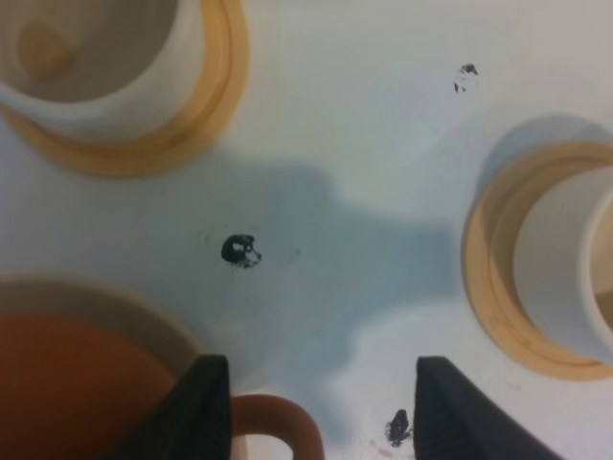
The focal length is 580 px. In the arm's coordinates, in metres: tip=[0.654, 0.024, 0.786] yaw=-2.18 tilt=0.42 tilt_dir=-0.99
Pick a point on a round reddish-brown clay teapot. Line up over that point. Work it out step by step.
Round reddish-brown clay teapot: at (66, 384)
Spot straight below the gripper: (296, 333)
Error right in the picture ≈ -0.052 m
Error up in the picture ≈ 0.000 m
Picture right, in the arm's axes = (cos(yaw), sin(yaw)) = (cos(-2.18), sin(-2.18)) = (-0.572, -0.820)
Picture up, in the arm's axes = (-sin(yaw), cos(yaw)) = (0.820, -0.572)
Move = error right * picture right + error up * picture up = -0.052 * (-0.572, -0.820) + 0.000 * (0.820, -0.572) = (0.030, 0.043) m
New position = tip + move = (0.654, 0.024) + (0.030, 0.043) = (0.684, 0.067) m
Distance to move = sqrt(0.030^2 + 0.043^2) = 0.052 m
Lined up before moving (within 0.02 m)? 0.052 >= 0.02, so no
